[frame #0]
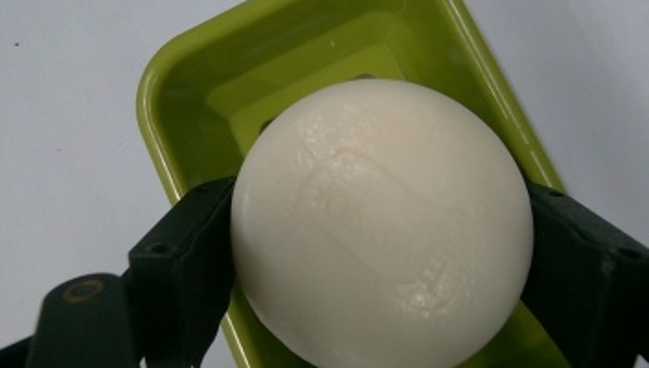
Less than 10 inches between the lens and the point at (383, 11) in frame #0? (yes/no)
Yes.

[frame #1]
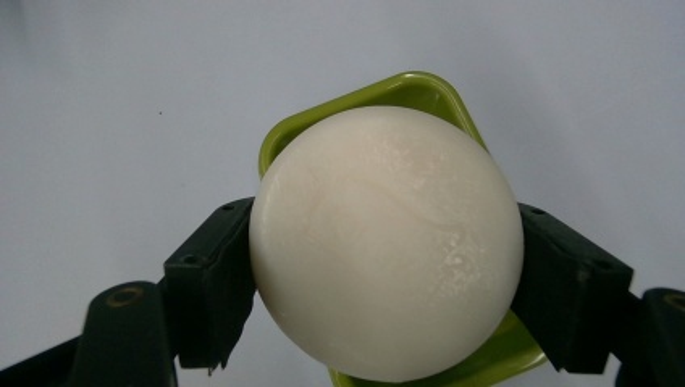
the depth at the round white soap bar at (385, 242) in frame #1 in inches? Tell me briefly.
I'd estimate 2.8 inches.

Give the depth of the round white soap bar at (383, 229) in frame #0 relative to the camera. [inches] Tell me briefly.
About 2.6 inches.

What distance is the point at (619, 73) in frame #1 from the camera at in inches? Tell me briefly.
The camera is 7.3 inches from the point at (619, 73) in frame #1.

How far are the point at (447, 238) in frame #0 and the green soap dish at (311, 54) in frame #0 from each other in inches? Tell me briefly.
Close to 3.2 inches.

